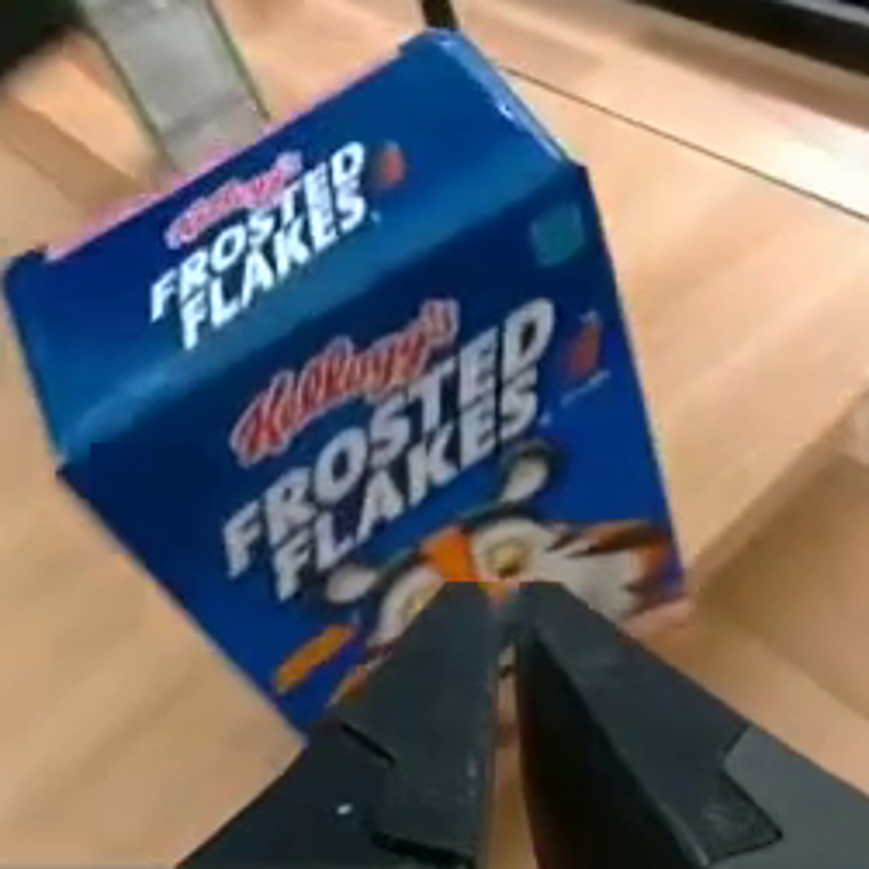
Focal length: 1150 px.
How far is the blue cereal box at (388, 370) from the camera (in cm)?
15.3
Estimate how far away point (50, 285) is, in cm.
15.5
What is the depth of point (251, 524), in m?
0.156
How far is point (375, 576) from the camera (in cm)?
17.3
